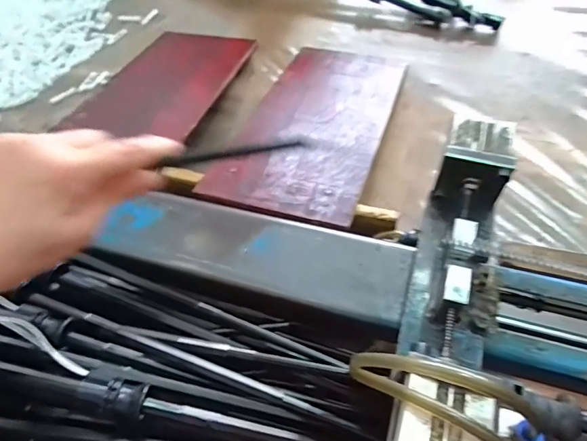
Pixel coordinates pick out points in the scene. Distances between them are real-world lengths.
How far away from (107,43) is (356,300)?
2.102 feet

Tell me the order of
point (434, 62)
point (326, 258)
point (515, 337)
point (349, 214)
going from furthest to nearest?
point (434, 62)
point (349, 214)
point (326, 258)
point (515, 337)

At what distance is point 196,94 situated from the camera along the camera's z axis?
620 mm

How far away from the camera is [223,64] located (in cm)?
66.9

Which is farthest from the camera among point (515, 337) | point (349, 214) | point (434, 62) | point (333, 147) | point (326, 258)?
point (434, 62)

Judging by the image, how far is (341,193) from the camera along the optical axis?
44.6 centimetres

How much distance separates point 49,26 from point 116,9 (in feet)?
0.39

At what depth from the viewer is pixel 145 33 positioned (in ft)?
2.49

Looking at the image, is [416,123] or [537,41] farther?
[537,41]

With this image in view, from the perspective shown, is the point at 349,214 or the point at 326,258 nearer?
the point at 326,258

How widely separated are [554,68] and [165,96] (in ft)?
1.85

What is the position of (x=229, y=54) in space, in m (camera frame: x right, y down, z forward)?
(-0.103, -0.265, 0.683)

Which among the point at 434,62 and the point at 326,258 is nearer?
the point at 326,258

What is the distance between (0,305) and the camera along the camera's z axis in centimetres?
32.7

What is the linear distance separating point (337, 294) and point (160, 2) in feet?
2.30

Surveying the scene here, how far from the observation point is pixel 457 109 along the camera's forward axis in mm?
584

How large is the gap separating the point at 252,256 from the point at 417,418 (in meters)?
0.20

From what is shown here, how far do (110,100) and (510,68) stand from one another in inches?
22.41

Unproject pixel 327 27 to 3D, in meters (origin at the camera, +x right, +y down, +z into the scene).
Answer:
(0.059, -0.336, 0.744)

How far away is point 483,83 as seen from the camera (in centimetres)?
60.8

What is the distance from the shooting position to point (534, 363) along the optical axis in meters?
0.33

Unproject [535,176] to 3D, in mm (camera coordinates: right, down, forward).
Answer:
(298, -54, 526)

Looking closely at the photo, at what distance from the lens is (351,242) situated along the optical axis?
1.282 feet
